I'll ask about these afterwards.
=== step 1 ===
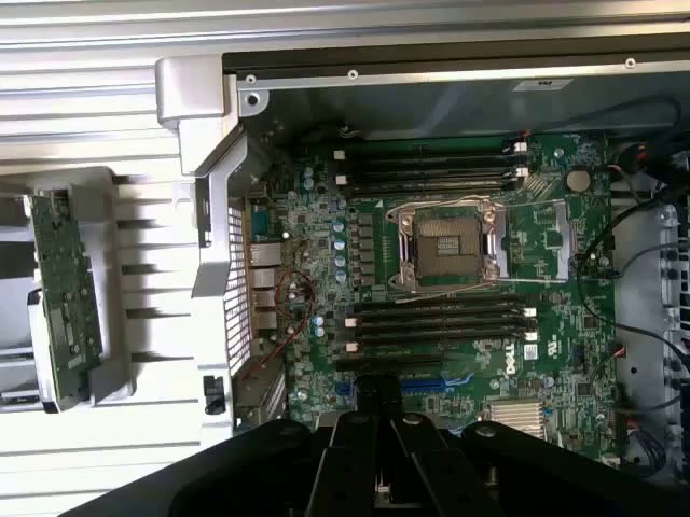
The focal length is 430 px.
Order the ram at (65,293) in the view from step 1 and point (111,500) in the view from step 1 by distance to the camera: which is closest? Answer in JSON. {"estimate": "point (111,500) in the view from step 1"}
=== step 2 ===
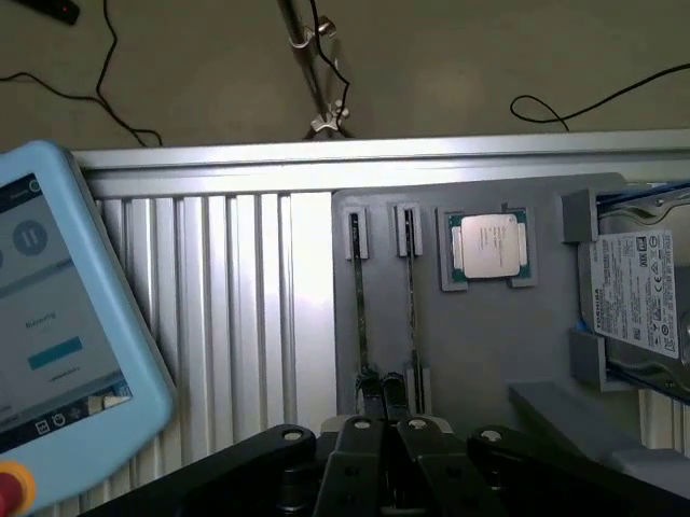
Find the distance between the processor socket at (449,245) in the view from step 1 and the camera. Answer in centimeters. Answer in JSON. {"estimate_cm": 35.9}
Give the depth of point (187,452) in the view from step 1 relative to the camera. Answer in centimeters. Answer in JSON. {"estimate_cm": 38.0}
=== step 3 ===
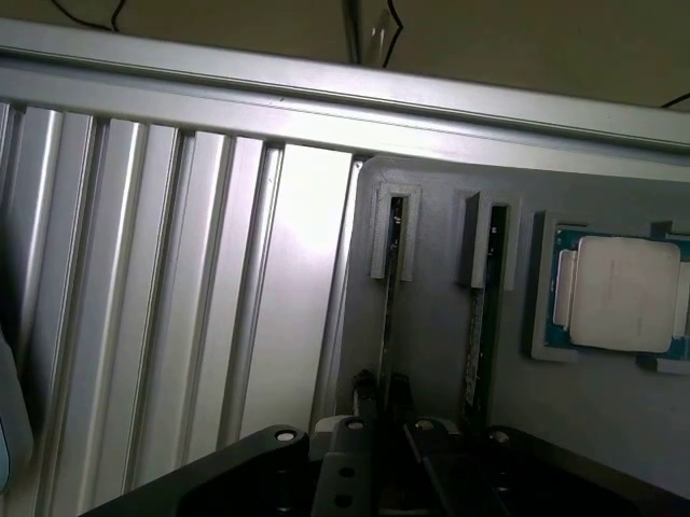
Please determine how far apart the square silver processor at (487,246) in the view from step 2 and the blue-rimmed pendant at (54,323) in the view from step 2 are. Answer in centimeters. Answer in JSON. {"estimate_cm": 29.5}
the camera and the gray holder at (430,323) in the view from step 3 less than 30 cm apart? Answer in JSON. {"estimate": true}
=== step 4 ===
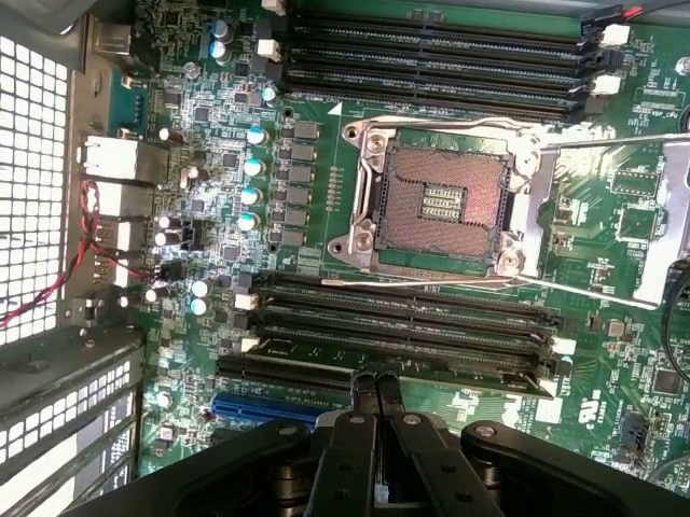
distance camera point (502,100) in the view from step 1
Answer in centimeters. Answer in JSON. {"estimate_cm": 27.0}
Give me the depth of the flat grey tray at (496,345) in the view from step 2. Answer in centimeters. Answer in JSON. {"estimate_cm": 29.6}
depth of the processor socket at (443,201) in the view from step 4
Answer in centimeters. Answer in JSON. {"estimate_cm": 20.3}
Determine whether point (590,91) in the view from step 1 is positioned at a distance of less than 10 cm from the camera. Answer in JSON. {"estimate": false}
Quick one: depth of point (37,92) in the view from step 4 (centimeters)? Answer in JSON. {"estimate_cm": 16.0}
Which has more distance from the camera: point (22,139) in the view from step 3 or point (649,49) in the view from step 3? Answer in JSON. {"estimate": "point (649,49) in the view from step 3"}
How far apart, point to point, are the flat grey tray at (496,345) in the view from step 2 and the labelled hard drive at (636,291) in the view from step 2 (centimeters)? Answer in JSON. {"estimate_cm": 9.6}
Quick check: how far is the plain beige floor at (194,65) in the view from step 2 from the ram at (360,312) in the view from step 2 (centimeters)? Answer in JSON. {"estimate_cm": 118.3}
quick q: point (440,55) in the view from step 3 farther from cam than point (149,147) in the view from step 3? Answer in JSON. {"estimate": true}
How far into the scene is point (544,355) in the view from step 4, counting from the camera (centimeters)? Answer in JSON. {"estimate_cm": 19.7}
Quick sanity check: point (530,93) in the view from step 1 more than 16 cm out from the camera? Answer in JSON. {"estimate": true}
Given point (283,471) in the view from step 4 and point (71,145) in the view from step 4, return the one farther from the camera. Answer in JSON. {"estimate": "point (71,145) in the view from step 4"}
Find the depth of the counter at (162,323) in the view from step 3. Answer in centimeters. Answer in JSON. {"estimate_cm": 18.7}
